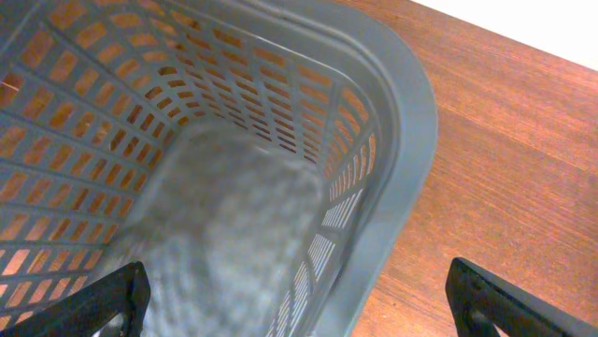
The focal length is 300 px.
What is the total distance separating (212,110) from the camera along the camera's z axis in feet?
1.35

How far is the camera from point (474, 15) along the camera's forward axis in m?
0.46

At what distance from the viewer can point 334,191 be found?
348 millimetres

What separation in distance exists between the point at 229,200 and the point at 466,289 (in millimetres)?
352

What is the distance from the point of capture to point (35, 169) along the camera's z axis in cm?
24.8

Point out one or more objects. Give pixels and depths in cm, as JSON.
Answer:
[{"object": "grey basket", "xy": [411, 104], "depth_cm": 14.5}]

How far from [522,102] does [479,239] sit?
20.9 cm

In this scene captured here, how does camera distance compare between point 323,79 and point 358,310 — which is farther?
point 323,79

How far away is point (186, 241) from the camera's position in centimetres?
39.6

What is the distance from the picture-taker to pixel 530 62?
0.44 meters

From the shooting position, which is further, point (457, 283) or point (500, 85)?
point (500, 85)

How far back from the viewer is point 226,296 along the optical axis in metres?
0.38

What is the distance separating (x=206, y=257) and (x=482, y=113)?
432 millimetres

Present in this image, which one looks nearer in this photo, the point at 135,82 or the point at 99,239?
the point at 135,82

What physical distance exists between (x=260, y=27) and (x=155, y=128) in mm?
260

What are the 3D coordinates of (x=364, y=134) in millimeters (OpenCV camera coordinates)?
(40, -22, 189)

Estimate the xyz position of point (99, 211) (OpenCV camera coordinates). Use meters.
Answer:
(-0.238, 0.049, 0.356)

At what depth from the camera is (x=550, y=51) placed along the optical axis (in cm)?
44.5
